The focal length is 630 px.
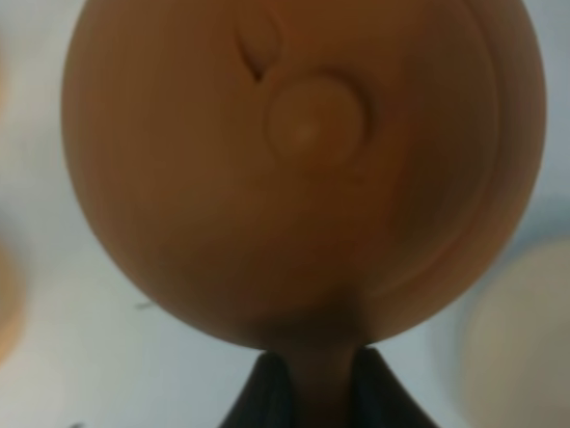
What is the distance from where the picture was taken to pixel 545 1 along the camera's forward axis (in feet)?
0.892

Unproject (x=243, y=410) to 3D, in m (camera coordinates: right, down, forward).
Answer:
(-0.006, 0.029, 0.094)

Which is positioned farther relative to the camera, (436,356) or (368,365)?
(436,356)

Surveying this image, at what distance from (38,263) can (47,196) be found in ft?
0.092

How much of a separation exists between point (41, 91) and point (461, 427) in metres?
0.228

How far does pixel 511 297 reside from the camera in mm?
271

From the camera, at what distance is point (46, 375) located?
0.875 ft

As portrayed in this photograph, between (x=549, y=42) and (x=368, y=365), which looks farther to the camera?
(x=549, y=42)

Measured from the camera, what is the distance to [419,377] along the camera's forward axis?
271 mm

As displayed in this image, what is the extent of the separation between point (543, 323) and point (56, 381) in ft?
0.680

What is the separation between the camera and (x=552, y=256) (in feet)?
0.890

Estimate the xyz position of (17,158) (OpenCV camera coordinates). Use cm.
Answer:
(-11.3, -2.3, 27.1)

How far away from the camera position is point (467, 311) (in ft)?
0.888

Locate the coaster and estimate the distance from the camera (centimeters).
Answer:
[558,353], 27.2 centimeters

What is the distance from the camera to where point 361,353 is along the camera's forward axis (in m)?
0.112

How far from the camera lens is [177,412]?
265 mm

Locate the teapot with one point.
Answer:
[302, 145]

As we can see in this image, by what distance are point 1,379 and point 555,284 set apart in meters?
0.236
